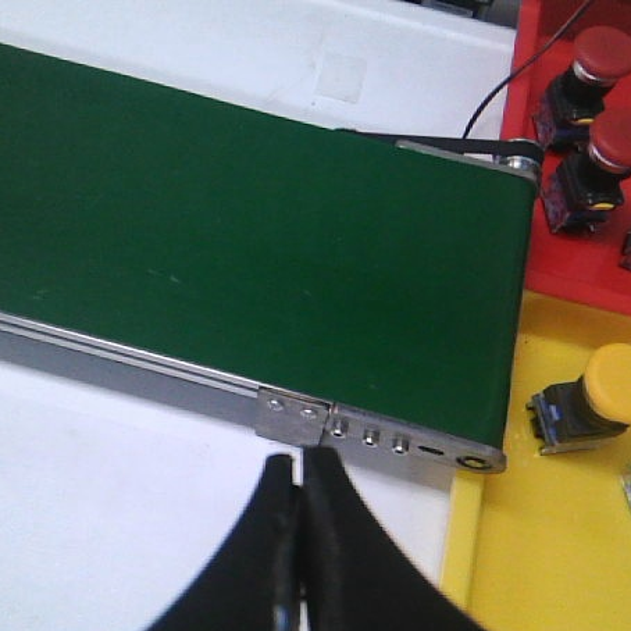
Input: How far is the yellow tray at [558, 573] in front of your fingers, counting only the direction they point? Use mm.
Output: Around 181 mm.
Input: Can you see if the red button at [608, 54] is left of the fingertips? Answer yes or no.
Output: No.
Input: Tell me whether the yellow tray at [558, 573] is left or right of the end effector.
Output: Right.
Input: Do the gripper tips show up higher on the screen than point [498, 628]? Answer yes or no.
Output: Yes.
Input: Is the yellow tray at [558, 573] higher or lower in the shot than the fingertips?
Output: Lower.
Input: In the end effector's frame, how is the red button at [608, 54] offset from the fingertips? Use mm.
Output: 173 mm to the right, then 73 mm up, then 326 mm forward.
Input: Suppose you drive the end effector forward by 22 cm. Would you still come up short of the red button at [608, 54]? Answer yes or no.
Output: Yes.
